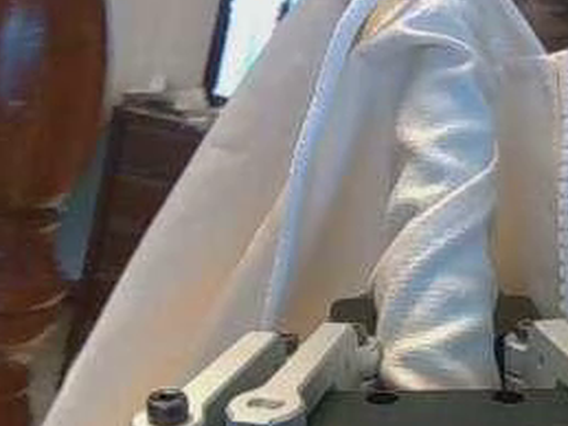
Distance of pixel [3, 209] from the lens in centimetres? A rough figure will do.
46 centimetres
How far does the camera sit from pixel [152, 189] in centimetres? A rough figure will do.
306 centimetres
So how far away from us is pixel [27, 113] in this picture in centimetres? A rough figure will do.
44 centimetres
Find the distance between pixel [187, 86] and the camera. Answer in centimetres. A rough figure will do.
349 centimetres
What is the depth value of pixel [178, 69] in centimetres? A rough figure will do.
347 centimetres
